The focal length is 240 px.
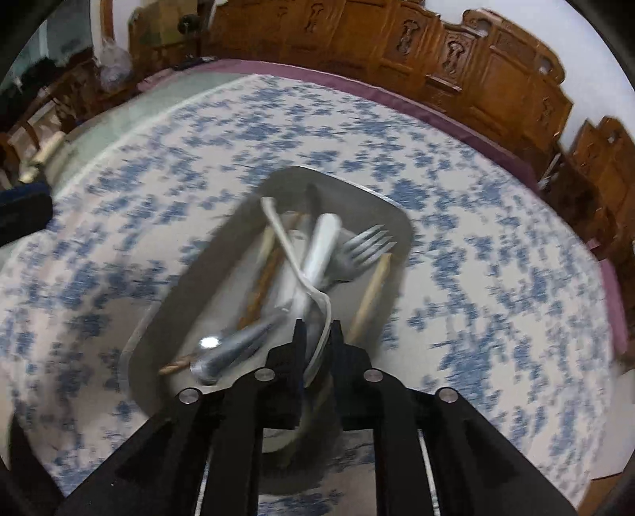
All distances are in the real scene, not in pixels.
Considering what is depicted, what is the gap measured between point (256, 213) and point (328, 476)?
207 millimetres

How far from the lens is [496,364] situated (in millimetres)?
174

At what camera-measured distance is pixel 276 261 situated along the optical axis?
0.194 metres

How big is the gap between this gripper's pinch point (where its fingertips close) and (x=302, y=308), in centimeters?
3.1

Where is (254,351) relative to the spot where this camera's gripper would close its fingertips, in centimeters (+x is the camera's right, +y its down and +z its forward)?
(-4.0, 1.6, 1.6)

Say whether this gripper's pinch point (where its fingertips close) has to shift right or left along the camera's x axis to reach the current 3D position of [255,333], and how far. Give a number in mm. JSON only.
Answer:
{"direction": "left", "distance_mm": 38}

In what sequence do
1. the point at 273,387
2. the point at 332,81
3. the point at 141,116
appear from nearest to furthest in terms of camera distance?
the point at 273,387, the point at 141,116, the point at 332,81

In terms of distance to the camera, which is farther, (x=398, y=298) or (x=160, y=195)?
(x=160, y=195)

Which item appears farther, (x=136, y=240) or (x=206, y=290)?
(x=136, y=240)

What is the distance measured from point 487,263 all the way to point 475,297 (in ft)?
0.196

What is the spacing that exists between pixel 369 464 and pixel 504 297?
22.1cm

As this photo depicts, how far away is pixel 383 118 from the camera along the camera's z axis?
39.3cm

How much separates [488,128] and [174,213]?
1167mm

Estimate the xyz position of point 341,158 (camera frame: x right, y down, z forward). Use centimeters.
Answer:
(3.4, -14.3, 29.5)

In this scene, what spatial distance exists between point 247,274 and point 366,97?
874mm

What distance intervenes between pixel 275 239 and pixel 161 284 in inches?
4.29

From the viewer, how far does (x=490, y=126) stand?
28.41 inches

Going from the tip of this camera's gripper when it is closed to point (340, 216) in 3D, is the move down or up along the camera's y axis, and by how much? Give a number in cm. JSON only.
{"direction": "up", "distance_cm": 8.3}

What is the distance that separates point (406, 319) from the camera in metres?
0.192

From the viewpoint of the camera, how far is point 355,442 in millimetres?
138

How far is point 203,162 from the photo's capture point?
26.8 cm

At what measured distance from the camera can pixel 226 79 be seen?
464 millimetres

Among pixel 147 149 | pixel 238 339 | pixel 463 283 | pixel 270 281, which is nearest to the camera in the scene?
pixel 238 339

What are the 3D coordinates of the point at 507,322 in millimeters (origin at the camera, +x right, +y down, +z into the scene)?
(204, 58, 199)

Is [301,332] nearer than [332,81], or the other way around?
[301,332]

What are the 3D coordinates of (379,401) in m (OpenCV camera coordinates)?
(0.020, 0.042, 0.067)

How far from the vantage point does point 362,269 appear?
0.677ft
